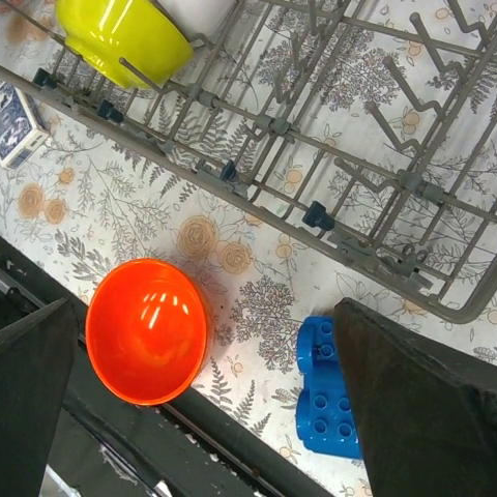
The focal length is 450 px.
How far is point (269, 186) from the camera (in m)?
0.368
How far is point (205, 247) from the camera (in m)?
0.393
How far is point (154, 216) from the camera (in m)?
0.420
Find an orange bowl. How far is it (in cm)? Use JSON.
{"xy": [148, 333], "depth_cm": 37.2}
